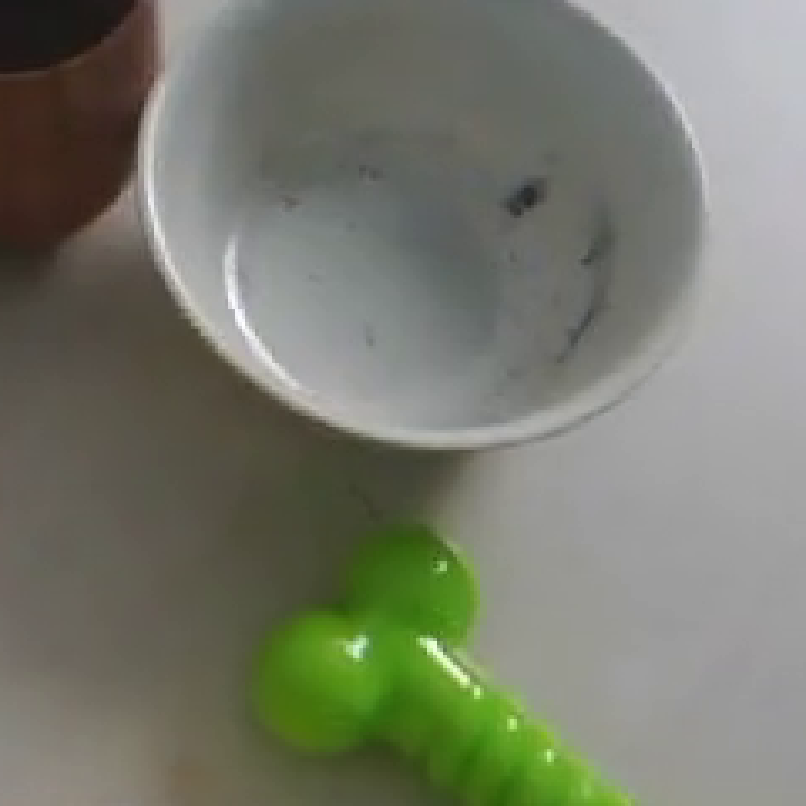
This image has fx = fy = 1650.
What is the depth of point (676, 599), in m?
0.391
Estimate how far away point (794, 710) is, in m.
0.384
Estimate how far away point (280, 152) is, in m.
0.410
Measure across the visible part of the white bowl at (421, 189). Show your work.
Actual size ≈ 12.5 cm
Opposite edges: (141, 130), (692, 267)
Size in the image = √((692 − 141)² + (267 − 130)²) = 568 px
